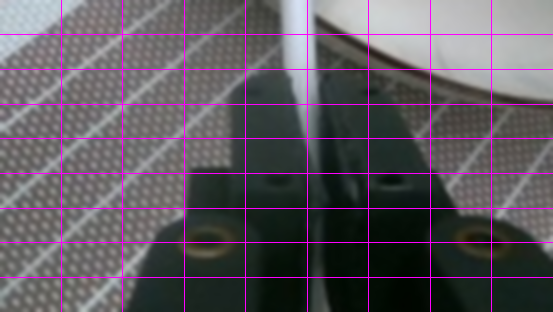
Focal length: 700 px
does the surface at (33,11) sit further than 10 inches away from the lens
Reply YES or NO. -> NO.
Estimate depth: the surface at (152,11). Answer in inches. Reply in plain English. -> The depth of the surface at (152,11) is 6.2 inches.
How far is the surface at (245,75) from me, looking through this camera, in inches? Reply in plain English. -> Measured from the camera, the surface at (245,75) is 6.3 inches away.
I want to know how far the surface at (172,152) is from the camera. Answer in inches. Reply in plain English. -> The range from the camera to the surface at (172,152) is 5.8 inches.
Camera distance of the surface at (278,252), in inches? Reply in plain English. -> In camera coordinates, the surface at (278,252) has a depth of 3.1 inches.
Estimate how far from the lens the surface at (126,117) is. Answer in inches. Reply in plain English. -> Along the camera's viewing axis, the surface at (126,117) is 5.8 inches out.
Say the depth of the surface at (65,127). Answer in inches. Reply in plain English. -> Measured from the camera, the surface at (65,127) is 5.6 inches away.
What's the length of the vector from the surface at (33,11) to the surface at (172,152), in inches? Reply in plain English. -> The surface at (33,11) and the surface at (172,152) are 1.8 inches apart.
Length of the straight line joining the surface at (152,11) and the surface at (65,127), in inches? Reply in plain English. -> Taking depth into account, the surface at (152,11) and the surface at (65,127) are 1.4 inches apart.
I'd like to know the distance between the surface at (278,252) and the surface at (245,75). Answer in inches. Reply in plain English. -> The actual distance between the surface at (278,252) and the surface at (245,75) is close to 3.4 inches.
